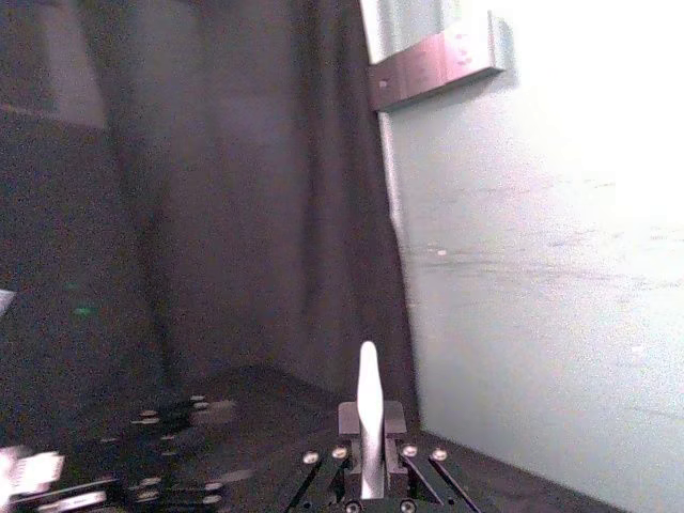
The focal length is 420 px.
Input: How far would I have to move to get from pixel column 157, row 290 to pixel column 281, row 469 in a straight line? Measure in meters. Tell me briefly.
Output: The estimated distance from pixel column 281, row 469 to pixel column 157, row 290 is 0.404 m.
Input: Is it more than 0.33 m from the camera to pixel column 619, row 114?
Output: yes
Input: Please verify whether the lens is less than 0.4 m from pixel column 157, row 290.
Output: no
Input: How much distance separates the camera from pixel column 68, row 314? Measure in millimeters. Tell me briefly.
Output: The camera sees pixel column 68, row 314 at a depth of 663 mm.
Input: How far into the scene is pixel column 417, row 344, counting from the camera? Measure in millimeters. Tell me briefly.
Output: Pixel column 417, row 344 has a depth from the camera of 893 mm.
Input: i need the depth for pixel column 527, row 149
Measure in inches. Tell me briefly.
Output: The z-distance from the camera to pixel column 527, row 149 is 25.9 in.
